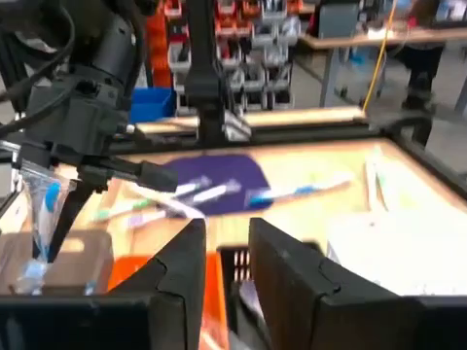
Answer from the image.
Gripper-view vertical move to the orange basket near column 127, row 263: Down.
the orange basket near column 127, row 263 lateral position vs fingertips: 8.3 cm left.
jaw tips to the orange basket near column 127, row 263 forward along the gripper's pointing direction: 18.8 cm.
